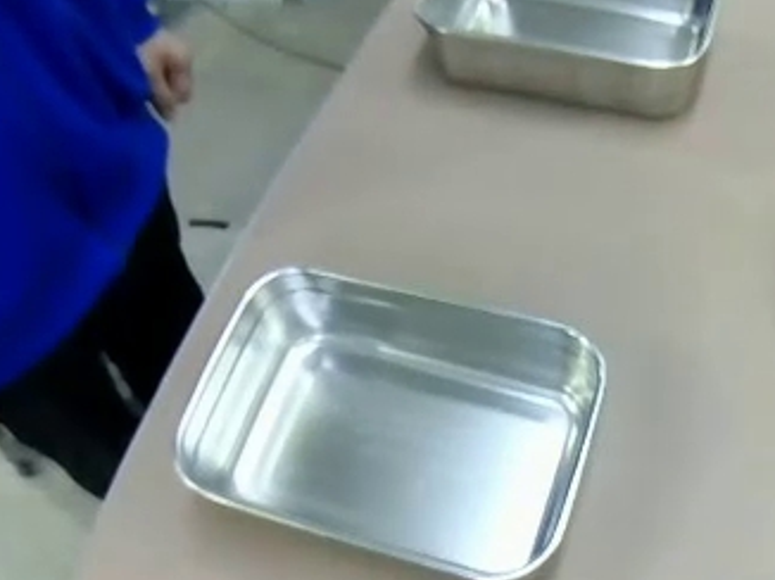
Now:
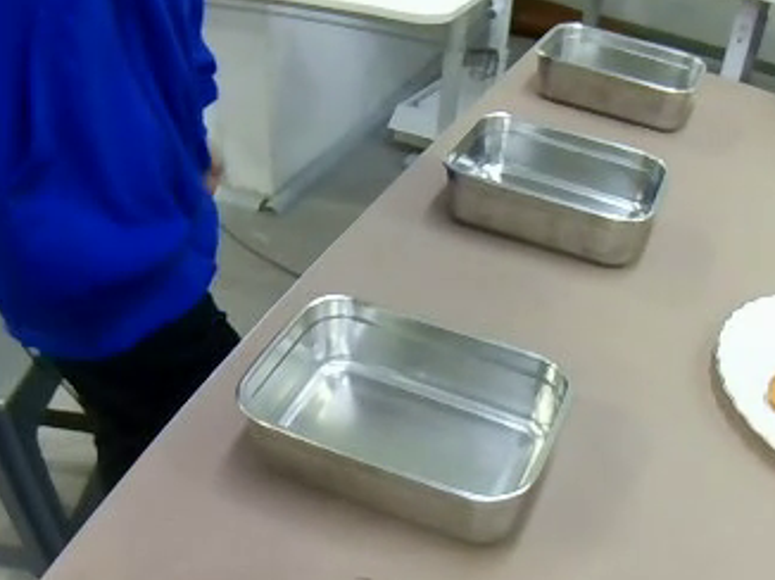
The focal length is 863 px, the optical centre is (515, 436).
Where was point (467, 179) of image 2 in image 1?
[448, 36]
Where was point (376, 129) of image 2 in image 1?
out of view
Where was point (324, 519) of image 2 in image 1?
[315, 575]
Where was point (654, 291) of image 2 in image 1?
[719, 148]
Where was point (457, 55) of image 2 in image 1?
out of view
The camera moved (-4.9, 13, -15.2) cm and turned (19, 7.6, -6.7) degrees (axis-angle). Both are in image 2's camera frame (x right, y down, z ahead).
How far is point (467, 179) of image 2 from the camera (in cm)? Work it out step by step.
Same point in image 1: (448, 36)
Lens distortion: too large to triangulate
Depth by eye ≈ 69.3 cm
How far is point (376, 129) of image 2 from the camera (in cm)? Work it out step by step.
Same point in image 1: out of view, so can't triangulate
Depth by eye ≈ 262.2 cm
